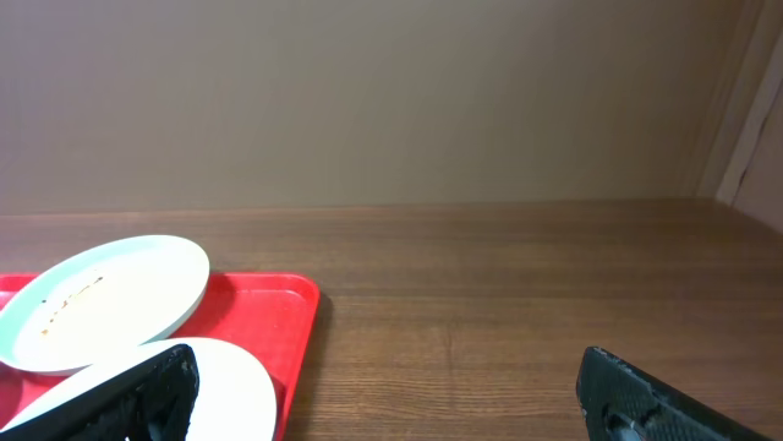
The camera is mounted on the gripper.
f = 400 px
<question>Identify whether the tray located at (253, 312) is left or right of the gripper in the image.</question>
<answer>left</answer>
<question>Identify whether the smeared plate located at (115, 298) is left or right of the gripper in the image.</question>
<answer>left</answer>
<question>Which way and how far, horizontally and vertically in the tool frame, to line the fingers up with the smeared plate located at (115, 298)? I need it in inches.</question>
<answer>11.2 in left, 6.8 in down</answer>
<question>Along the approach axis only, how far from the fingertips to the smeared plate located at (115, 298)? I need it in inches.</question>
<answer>10.4 in</answer>
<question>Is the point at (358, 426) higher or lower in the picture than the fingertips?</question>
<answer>lower</answer>
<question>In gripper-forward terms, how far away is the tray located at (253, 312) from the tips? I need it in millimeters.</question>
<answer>247 mm</answer>
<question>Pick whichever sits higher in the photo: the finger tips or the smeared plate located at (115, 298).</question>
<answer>the smeared plate located at (115, 298)</answer>
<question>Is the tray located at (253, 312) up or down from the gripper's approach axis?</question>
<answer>down</answer>
